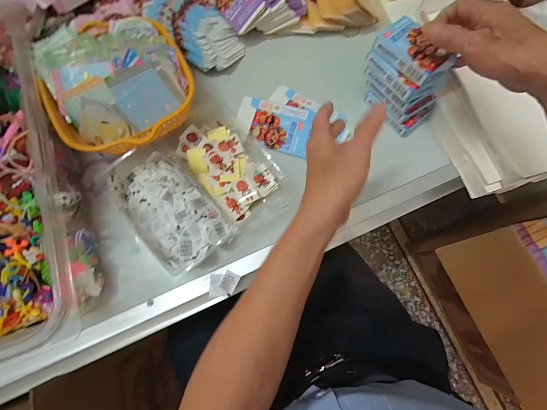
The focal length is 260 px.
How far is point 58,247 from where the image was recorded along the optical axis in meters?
0.274

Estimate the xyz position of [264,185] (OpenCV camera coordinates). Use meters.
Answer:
(-0.014, -0.031, 0.413)

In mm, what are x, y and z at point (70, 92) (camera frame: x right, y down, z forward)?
(-283, -156, 368)

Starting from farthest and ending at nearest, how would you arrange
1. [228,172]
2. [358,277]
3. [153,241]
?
[358,277], [228,172], [153,241]

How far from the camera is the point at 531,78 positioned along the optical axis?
0.260 metres

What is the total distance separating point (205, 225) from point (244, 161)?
0.119m

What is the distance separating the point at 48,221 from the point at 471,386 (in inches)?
54.28

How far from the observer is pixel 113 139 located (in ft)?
1.306

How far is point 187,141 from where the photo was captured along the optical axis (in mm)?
418

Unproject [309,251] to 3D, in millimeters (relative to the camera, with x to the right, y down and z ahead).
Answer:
(34, 44, 250)

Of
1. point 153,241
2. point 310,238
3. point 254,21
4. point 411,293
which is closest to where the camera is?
point 310,238

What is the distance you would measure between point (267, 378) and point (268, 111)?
1.256 feet

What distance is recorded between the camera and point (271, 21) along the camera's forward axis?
481mm

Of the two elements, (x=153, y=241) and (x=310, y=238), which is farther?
(x=153, y=241)

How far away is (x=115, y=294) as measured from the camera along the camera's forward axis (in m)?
0.397

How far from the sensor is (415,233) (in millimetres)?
1128

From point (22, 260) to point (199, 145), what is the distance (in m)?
0.289

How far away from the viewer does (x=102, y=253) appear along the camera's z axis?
1.309ft

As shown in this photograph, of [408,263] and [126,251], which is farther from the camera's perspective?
[408,263]

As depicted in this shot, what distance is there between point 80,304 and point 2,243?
13.9 centimetres

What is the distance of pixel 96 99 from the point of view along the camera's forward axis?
0.370m

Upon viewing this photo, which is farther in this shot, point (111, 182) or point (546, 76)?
point (111, 182)

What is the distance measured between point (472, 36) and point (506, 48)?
0.129ft
